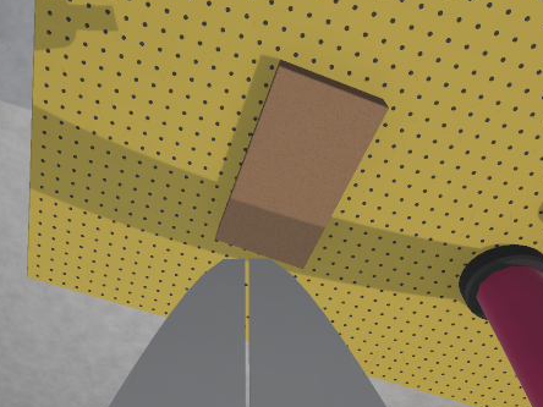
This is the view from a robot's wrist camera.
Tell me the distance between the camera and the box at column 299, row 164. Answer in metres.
0.361 m
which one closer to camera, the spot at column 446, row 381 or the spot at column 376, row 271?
The spot at column 376, row 271
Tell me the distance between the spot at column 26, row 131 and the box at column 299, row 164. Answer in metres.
1.129 m
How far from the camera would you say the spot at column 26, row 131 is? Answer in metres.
1.185 m
